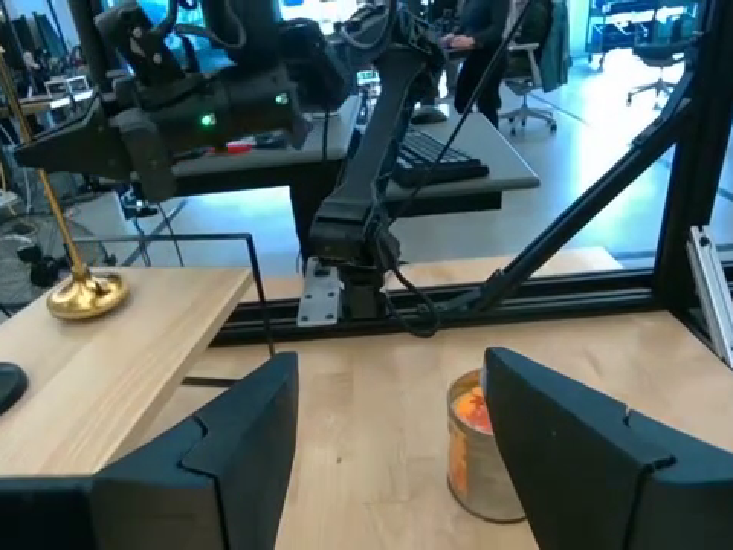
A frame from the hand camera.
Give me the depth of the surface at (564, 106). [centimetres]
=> Its depth is about 482.2 cm.
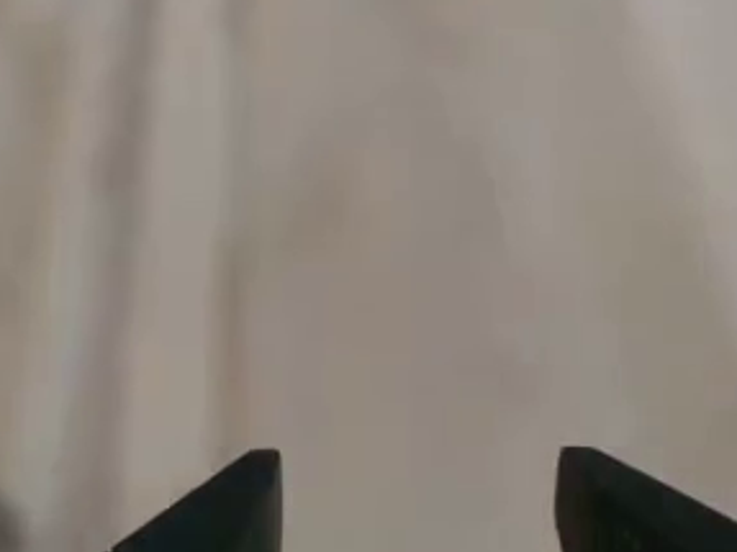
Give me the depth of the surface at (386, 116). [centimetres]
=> Its depth is about 38.6 cm.
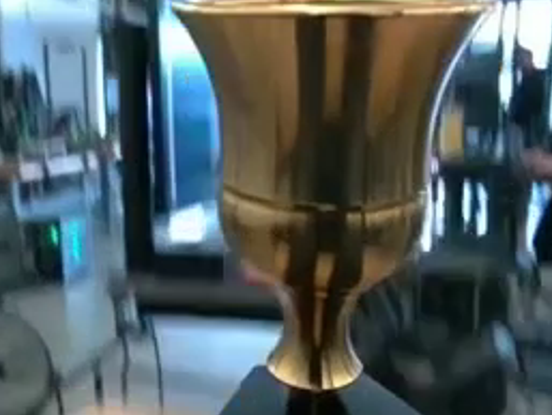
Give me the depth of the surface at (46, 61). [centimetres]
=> Its depth is about 489.3 cm.
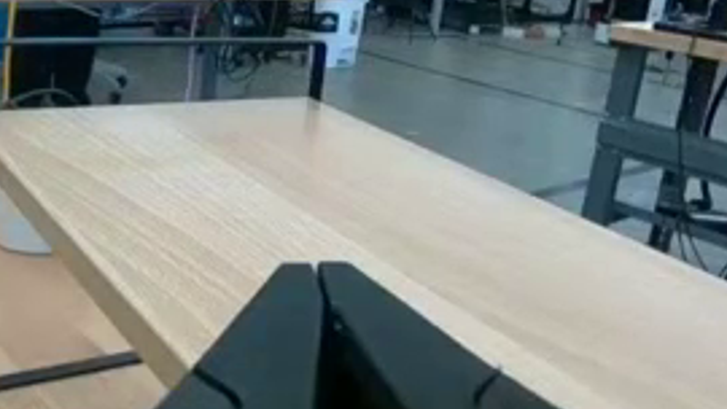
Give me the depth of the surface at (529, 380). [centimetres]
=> Its depth is about 23.2 cm.
